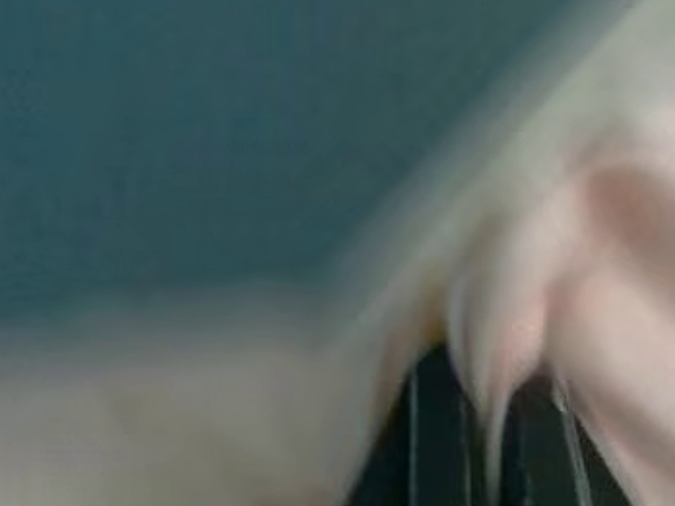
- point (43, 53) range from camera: 234 mm
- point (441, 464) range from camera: 79 mm
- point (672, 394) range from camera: 93 mm
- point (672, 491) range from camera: 94 mm
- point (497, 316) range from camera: 88 mm
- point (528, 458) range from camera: 79 mm
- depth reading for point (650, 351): 95 mm
